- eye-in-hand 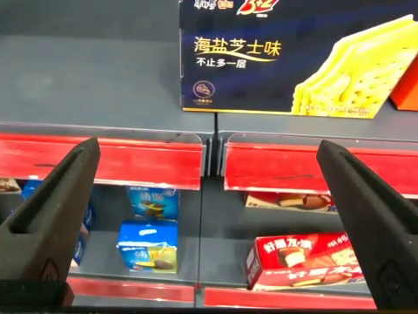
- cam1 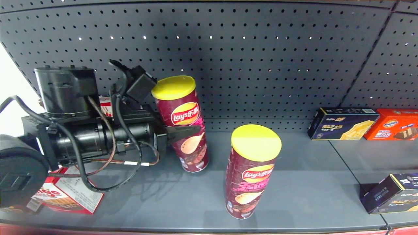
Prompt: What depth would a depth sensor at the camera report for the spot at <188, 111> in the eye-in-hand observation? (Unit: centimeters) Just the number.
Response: 24.3

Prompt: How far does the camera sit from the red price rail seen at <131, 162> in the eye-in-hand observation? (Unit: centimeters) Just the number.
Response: 23.5

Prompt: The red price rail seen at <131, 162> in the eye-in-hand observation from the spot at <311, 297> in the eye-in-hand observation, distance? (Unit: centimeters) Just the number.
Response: 48.6

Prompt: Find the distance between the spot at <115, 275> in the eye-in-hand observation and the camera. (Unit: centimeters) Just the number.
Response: 55.7

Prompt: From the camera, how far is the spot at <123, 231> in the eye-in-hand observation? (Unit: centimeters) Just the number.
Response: 48.0

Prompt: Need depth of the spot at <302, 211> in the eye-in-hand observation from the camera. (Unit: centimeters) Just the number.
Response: 65.8

